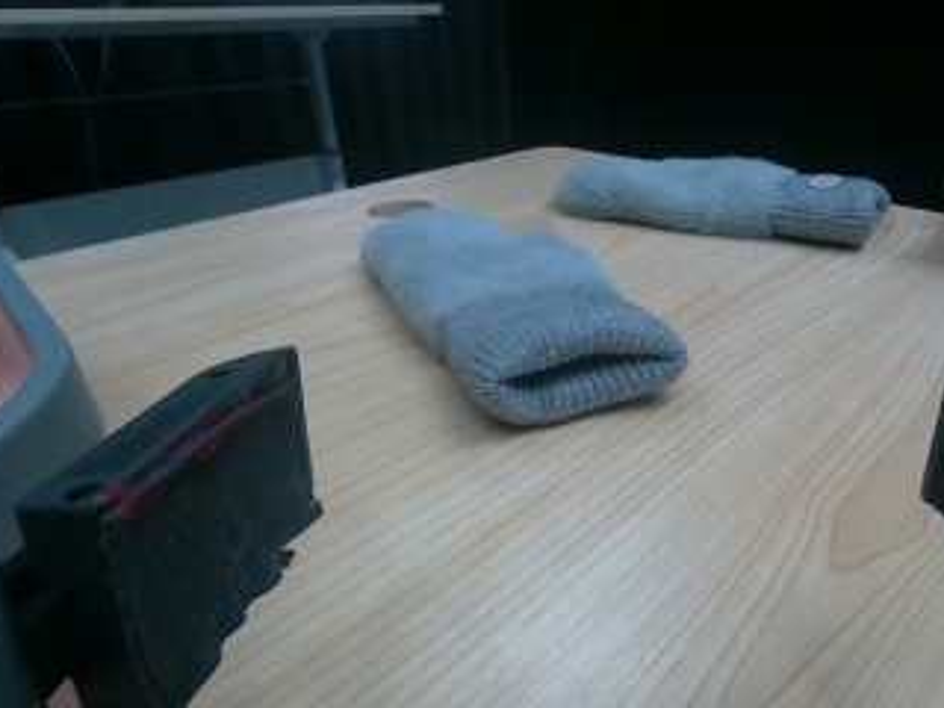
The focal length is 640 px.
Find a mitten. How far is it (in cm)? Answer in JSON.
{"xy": [738, 199], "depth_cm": 40.6}
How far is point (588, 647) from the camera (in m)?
0.15
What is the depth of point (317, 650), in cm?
15.2
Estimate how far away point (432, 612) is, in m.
0.16
